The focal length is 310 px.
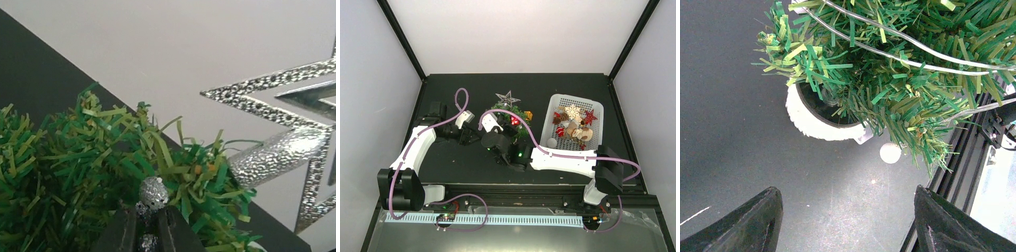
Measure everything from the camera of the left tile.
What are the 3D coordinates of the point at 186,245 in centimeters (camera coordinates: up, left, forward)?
(-2.6, -0.4, 6.9)

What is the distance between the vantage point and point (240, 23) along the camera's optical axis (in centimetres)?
55.1

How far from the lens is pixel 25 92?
0.489 m

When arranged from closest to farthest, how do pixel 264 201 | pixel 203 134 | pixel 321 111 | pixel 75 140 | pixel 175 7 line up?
1. pixel 321 111
2. pixel 75 140
3. pixel 175 7
4. pixel 203 134
5. pixel 264 201

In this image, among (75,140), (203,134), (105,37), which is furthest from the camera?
(203,134)

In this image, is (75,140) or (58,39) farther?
(58,39)

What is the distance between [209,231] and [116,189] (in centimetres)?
3.6

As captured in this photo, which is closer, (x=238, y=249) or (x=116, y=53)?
(x=238, y=249)

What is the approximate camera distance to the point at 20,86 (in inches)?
19.29

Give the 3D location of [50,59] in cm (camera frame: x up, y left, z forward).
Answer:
(13.2, 23.1, 59.1)

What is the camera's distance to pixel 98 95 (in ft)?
2.035

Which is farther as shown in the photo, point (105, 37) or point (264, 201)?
point (264, 201)

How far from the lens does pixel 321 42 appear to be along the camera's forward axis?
1.807 ft

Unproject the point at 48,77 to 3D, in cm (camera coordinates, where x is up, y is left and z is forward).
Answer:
(8.9, 21.9, 55.3)

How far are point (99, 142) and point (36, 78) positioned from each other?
0.469 metres

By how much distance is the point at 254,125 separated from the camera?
0.653 metres

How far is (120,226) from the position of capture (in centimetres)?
7.7

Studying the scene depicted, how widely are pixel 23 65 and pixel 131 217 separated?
524mm

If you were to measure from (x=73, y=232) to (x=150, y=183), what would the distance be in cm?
4.7

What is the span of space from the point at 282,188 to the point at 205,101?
27.2 cm

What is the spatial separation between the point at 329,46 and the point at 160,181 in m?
0.560

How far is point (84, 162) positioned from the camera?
11.7cm

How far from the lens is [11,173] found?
0.124 m
